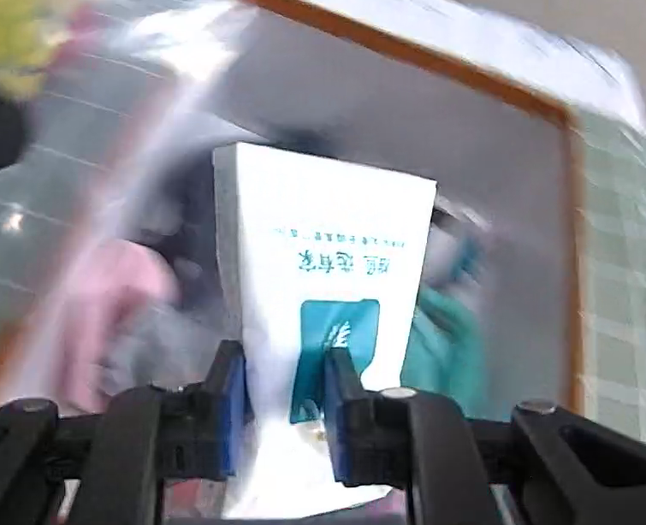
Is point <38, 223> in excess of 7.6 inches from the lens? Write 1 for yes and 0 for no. 1
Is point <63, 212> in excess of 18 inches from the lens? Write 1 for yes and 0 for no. 0
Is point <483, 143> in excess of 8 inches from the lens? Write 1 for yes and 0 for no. 1
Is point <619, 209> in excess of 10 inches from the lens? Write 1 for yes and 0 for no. 1
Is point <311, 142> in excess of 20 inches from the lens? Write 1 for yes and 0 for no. 0
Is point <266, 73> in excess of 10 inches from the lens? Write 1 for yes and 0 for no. 1
